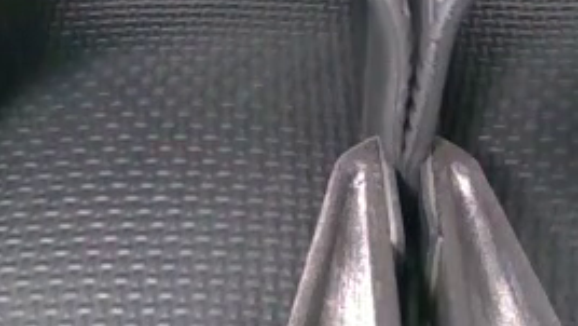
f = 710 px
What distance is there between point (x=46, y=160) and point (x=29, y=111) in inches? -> 0.4 inches
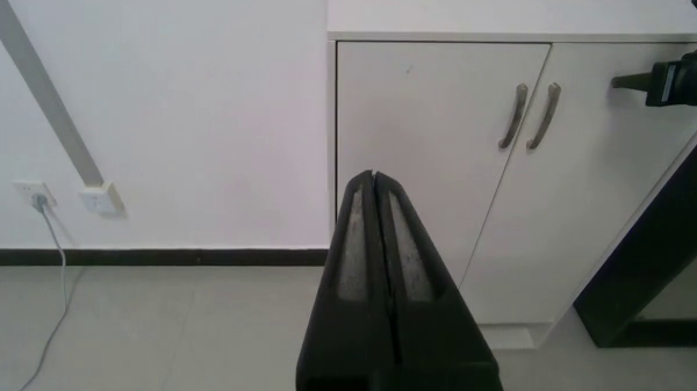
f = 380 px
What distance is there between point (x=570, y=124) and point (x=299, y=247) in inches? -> 33.9 inches
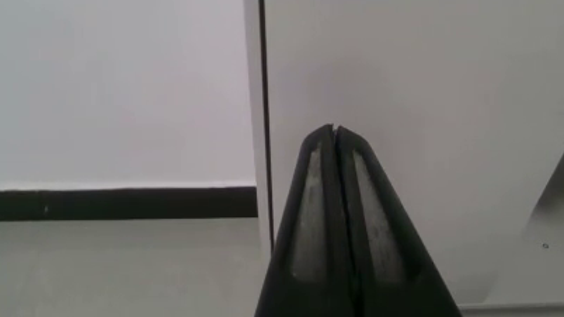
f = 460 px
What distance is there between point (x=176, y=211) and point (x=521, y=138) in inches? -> 25.8 inches
